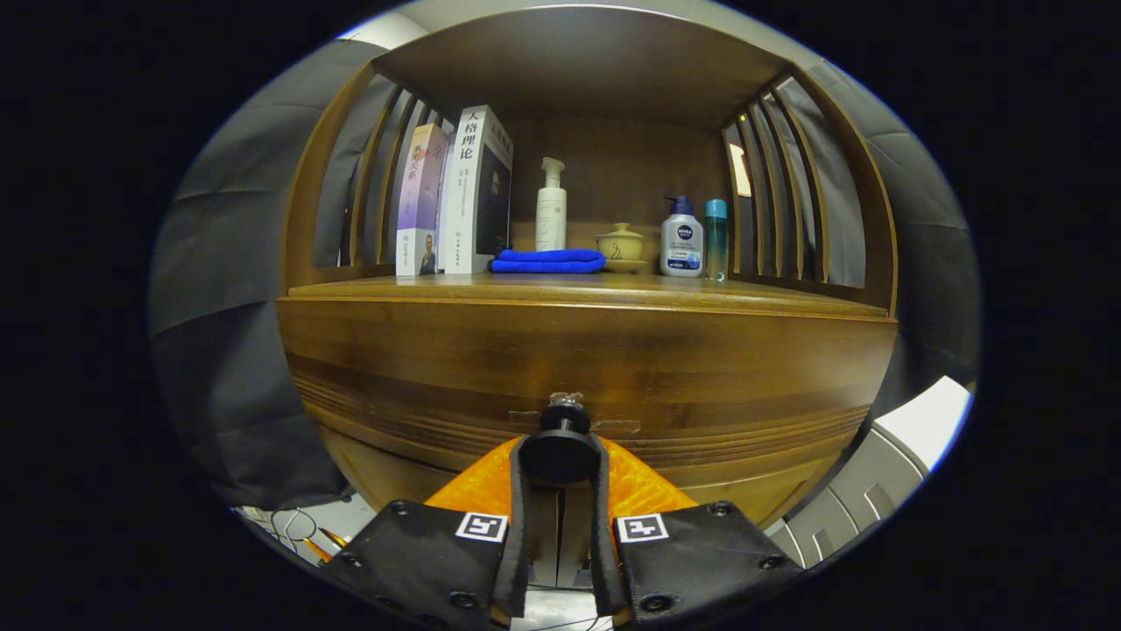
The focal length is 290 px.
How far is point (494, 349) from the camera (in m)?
0.146
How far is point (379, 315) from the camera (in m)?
0.151
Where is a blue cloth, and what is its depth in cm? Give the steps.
Pixel: (558, 261)
Endpoints: (491, 261), (605, 261)
Span in pixels = 605 - 491 = 114 px
Physical span ~ 13.4 cm
Depth = focal length * physical span / span in pixels = 290 * 13.4 / 114 = 34.1 cm
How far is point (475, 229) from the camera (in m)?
0.303
